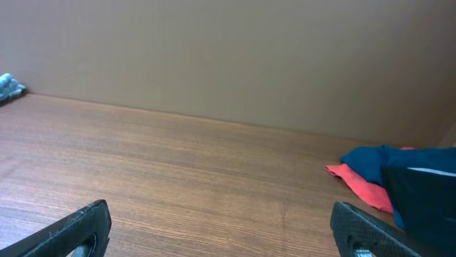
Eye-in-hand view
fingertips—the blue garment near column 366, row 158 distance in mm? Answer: Roughly 446mm.
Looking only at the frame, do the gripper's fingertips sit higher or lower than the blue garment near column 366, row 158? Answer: The gripper's fingertips are lower in the frame.
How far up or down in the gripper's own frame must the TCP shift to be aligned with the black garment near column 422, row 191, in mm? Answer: The gripper should go 161mm down.
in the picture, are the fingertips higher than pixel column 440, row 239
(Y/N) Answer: Y.
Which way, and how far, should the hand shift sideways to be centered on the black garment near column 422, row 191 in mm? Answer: Best guess: 296mm to the right.
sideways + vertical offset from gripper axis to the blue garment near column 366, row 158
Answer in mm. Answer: Move the gripper 271mm to the right and 168mm down.
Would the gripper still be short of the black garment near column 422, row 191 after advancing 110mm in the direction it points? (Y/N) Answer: Y
